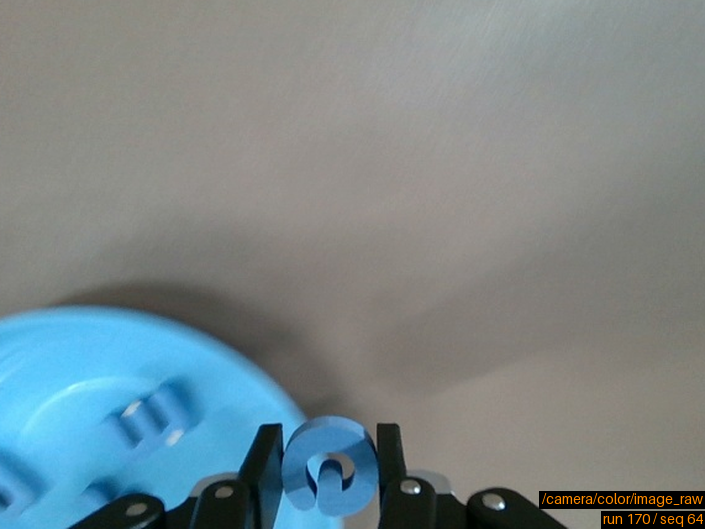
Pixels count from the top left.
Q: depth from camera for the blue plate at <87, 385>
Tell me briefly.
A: Depth: 20.9 cm.
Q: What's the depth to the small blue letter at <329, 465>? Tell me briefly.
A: Depth: 15.0 cm.
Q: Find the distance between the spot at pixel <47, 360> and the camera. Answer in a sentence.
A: It's roughly 20.3 cm from the lens.
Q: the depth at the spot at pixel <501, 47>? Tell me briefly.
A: Close to 18.6 cm.
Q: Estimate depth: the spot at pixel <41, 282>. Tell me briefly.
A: 20.6 cm from the camera.
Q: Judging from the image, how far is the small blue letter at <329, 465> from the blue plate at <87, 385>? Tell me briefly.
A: Approximately 12.4 cm.
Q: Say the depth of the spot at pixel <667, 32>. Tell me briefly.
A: Depth: 18.5 cm.
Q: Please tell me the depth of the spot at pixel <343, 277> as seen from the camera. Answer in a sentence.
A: I'd estimate 20.5 cm.
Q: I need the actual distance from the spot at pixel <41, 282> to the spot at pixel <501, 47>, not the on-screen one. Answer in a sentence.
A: I'd say 21.4 cm.
